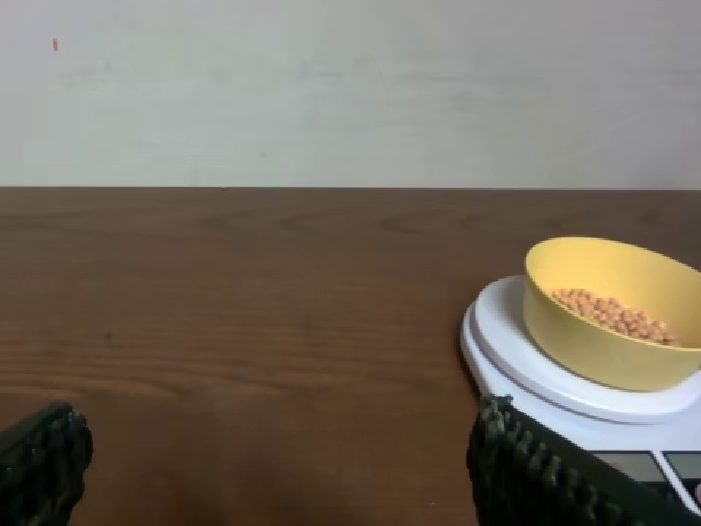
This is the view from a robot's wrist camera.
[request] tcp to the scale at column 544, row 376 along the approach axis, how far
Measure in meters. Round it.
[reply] 0.16 m
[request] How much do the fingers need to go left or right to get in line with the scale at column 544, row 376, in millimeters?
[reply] 162 mm to the right
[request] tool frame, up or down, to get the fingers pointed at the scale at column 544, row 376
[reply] down
